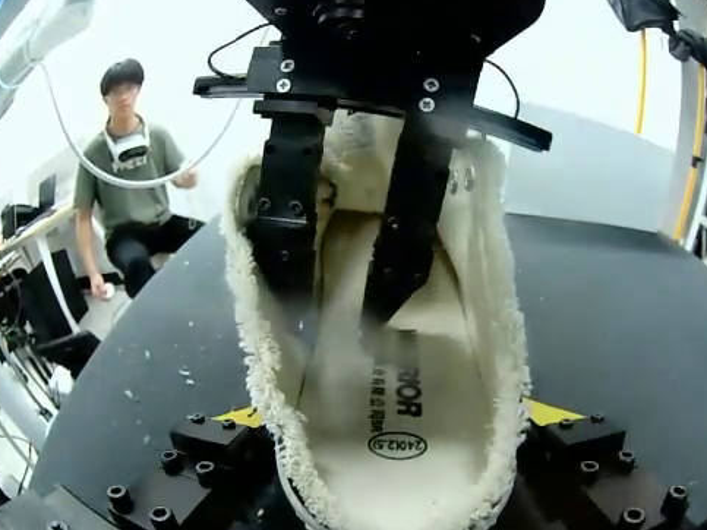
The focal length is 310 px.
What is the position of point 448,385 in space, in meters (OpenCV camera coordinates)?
(0.033, 0.042, 0.099)

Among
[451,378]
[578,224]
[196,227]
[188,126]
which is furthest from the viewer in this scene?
[188,126]

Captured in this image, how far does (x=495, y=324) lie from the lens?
8.3cm

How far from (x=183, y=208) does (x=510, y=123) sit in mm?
1831

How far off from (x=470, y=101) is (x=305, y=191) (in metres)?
0.07

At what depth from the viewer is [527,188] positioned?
32.3 cm

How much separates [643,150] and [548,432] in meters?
0.43

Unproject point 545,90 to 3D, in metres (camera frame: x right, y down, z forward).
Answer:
(0.947, -0.959, 1.205)

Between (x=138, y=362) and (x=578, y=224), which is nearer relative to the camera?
(x=138, y=362)

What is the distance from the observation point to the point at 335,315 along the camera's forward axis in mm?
139

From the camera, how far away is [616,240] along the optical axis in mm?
270

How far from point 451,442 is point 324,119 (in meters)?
0.11

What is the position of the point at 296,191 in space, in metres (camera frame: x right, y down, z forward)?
(-0.021, -0.026, 0.108)

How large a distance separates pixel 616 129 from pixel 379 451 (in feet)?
1.42

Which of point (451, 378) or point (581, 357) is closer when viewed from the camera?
point (451, 378)

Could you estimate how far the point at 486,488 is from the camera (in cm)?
5.3

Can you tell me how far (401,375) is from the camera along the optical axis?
0.350 feet

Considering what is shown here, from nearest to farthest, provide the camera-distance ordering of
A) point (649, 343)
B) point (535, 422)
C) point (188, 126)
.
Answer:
point (535, 422), point (649, 343), point (188, 126)

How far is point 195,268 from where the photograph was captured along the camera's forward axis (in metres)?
0.25

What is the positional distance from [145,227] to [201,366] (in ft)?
4.25

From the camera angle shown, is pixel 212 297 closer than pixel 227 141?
Yes

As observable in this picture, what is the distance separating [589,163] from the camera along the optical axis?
11.37 inches

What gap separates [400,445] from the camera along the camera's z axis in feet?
0.26
